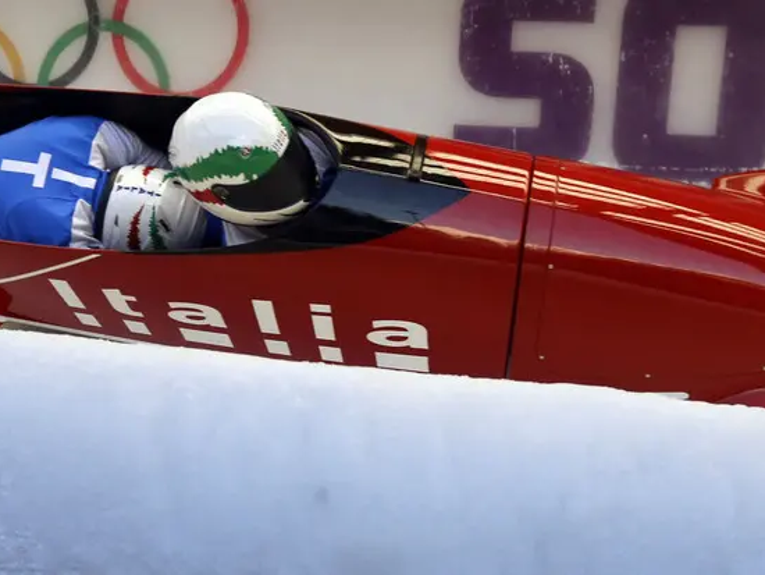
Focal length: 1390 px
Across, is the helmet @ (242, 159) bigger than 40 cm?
No
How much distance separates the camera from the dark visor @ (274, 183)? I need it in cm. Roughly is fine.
Looks like 281 cm.
